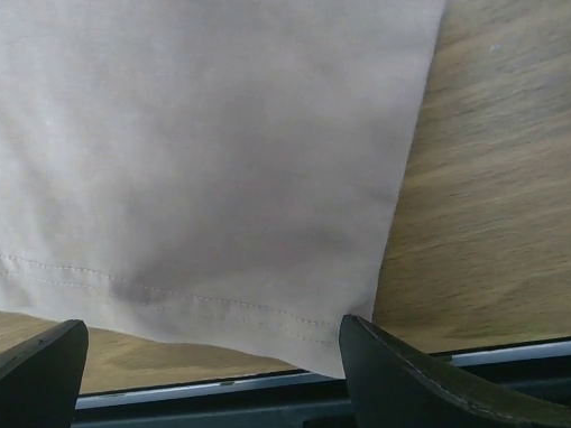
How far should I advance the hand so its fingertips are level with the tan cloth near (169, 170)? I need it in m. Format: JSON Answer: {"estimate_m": 0.028}
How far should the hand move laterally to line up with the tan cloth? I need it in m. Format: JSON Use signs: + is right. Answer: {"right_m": -0.012}
